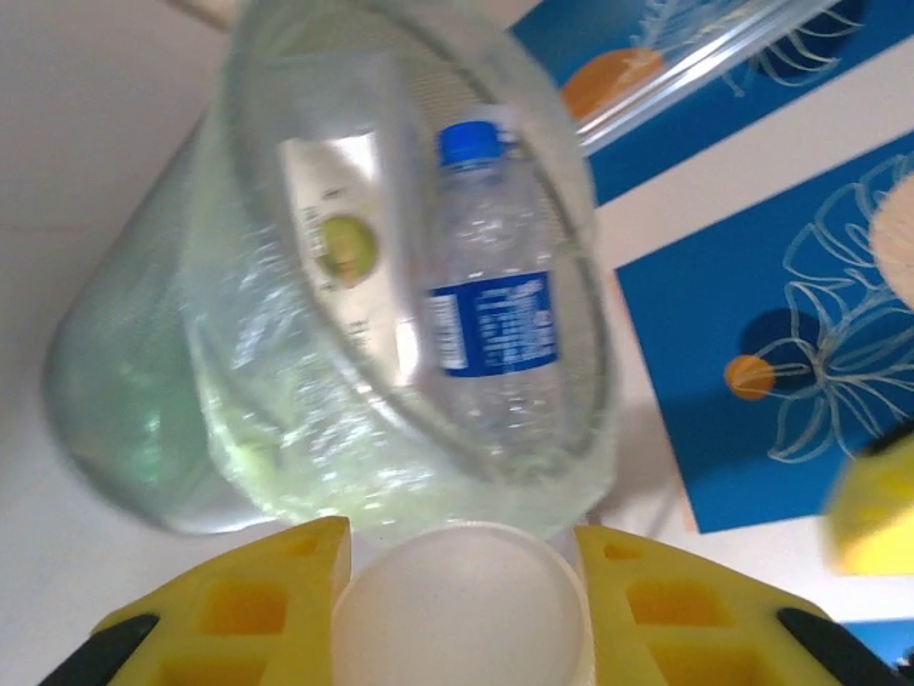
How wide is the blue cap at (470, 143), so I know how far to open the claw?
Approx. 1.7 cm
Measure the blue cap at (470, 143) for me, longest side.
Approx. 2.6 cm
Distance of the bin at (129, 386) relative to the blue cap at (470, 143)?
Approx. 22.6 cm
Say the depth of the blue cap at (470, 143).
Approx. 25.1 cm
